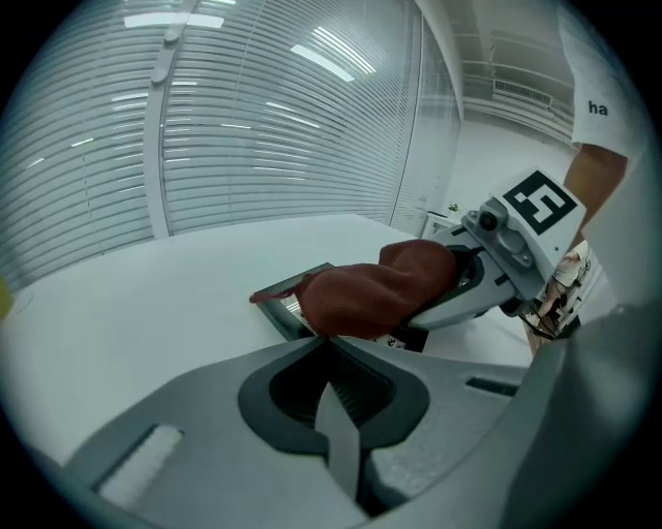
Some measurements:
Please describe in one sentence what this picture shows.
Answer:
A fisheye view shows a gripper device holding a reddish-brown, fabric-like item above a table, with window blinds in the background and part of a person's arm at the right.
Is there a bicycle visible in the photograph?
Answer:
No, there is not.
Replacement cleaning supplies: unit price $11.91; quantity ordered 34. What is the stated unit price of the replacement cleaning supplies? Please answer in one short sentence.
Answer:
The stated unit price is $11.91.
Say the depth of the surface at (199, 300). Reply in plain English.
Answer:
The range from the camera to the surface at (199, 300) is 5.7 in.
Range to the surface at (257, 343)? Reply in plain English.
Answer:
The camera is separated from the surface at (257, 343) by 4.8 in.
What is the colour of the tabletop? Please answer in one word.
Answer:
White
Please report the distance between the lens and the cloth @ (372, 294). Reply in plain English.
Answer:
The distance from the camera to the cloth @ (372, 294) is 4.6 in.
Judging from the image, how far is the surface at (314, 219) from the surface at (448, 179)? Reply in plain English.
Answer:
Measured point to point, the surface at (314, 219) and the surface at (448, 179) are 102.8 in apart.
